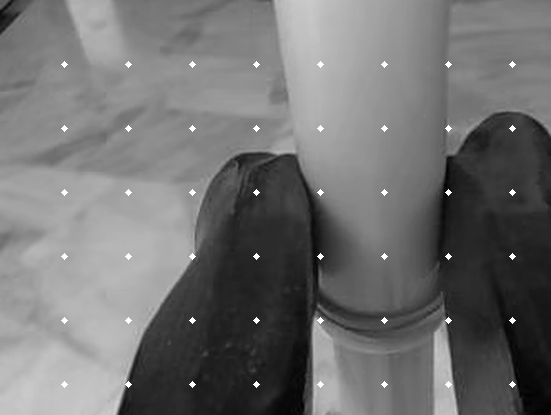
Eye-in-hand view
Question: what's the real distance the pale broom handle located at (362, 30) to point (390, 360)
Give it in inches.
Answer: Roughly 2.2 inches in a straight line.

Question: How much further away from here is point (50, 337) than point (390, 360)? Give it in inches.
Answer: About 41.3 inches further away.

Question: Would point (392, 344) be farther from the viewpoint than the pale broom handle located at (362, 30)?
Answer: Yes

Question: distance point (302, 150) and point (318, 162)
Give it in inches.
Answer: Around 0.2 inches.

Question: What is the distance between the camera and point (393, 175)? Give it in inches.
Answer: That's 3.4 inches.

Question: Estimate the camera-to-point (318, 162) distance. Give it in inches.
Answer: The camera is 3.4 inches from point (318, 162).

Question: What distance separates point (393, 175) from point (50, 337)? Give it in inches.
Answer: It's about 45.5 inches.

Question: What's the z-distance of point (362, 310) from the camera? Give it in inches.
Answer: That's 3.8 inches.

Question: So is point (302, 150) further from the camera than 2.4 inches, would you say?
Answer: Yes

